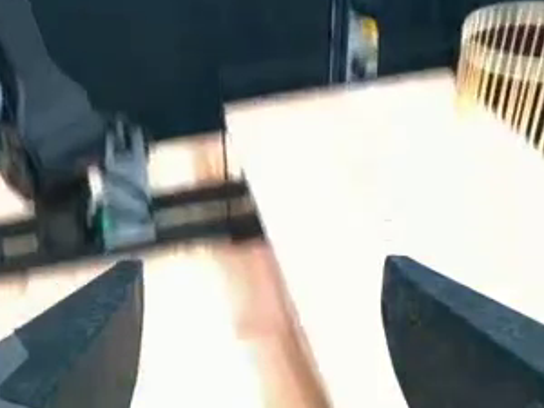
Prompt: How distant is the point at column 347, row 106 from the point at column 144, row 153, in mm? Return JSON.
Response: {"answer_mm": 287}

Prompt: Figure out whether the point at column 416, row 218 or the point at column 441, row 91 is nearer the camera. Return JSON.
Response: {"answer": "point at column 416, row 218"}

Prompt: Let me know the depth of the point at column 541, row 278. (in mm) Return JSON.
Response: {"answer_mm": 327}

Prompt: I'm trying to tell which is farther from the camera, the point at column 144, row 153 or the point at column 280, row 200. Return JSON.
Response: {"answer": "point at column 144, row 153"}

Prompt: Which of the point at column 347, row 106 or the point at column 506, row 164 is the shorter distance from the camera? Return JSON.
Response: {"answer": "point at column 506, row 164"}

